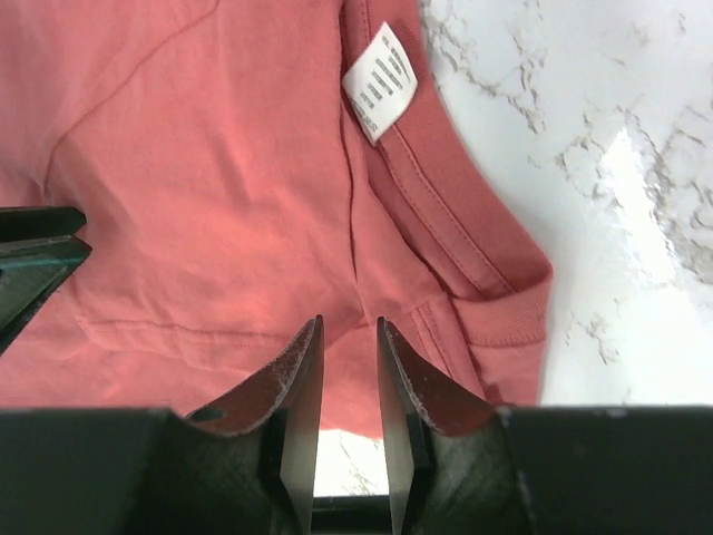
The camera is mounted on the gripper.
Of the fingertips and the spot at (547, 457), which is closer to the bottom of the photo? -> the spot at (547, 457)
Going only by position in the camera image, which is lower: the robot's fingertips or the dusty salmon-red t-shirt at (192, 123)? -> the robot's fingertips
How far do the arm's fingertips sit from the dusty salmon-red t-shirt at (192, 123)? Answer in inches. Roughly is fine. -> 5 inches
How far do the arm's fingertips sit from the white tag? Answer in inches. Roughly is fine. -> 4 inches
